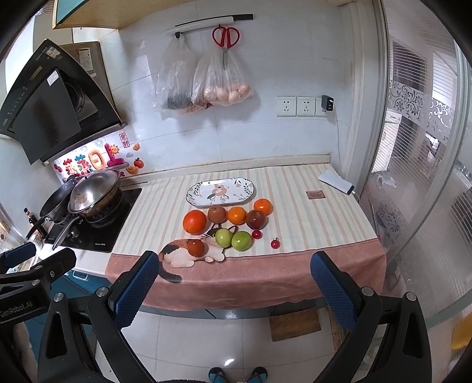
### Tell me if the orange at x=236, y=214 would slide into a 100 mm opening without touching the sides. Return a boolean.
True

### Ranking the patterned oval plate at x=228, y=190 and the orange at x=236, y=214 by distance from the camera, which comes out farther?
The patterned oval plate.

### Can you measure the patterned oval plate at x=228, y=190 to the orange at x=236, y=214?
18 cm.

